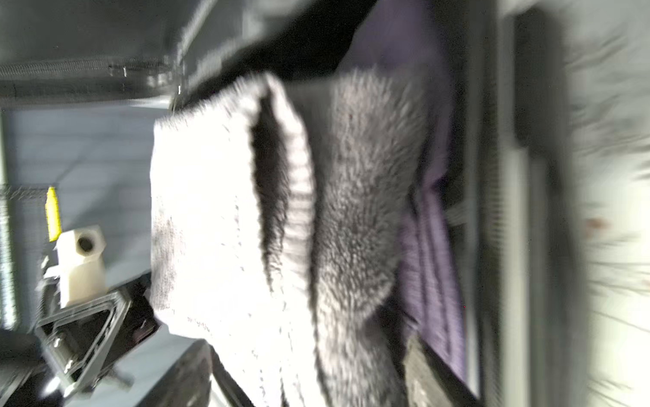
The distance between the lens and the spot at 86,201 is 652 millimetres.
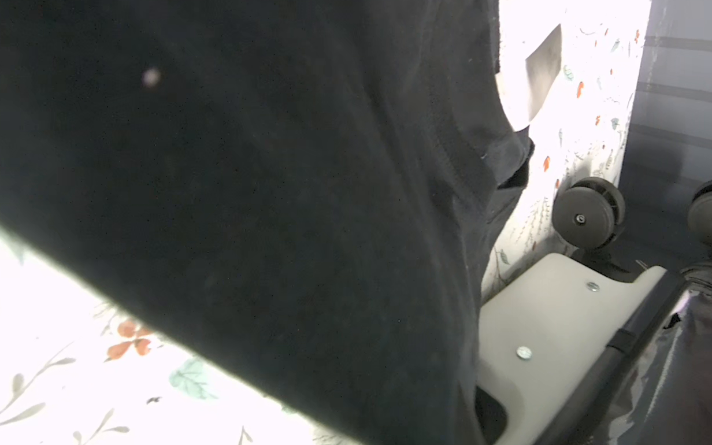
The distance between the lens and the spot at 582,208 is 337 millimetres.
